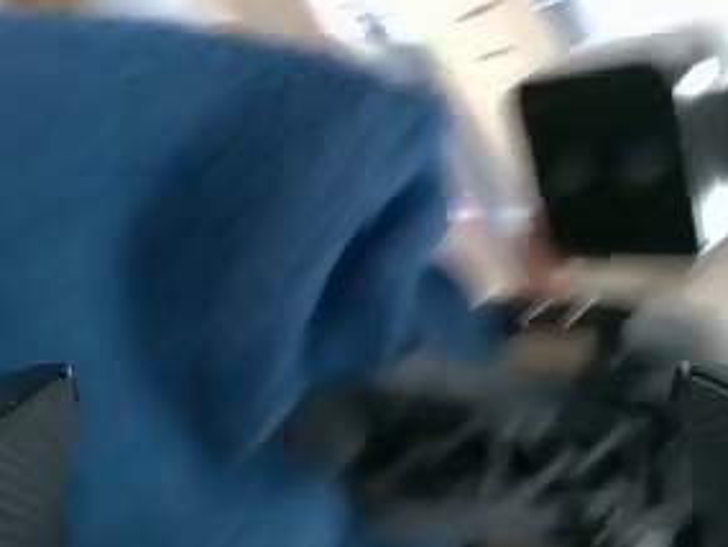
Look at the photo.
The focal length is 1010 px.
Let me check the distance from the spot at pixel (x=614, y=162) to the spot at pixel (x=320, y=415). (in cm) 9.9
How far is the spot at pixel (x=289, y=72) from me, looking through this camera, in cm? 12.9
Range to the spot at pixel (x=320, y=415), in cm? 12.6
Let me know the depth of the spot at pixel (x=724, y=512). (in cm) 9.5
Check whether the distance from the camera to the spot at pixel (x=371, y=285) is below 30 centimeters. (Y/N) Y
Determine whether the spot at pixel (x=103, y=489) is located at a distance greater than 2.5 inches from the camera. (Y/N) Y
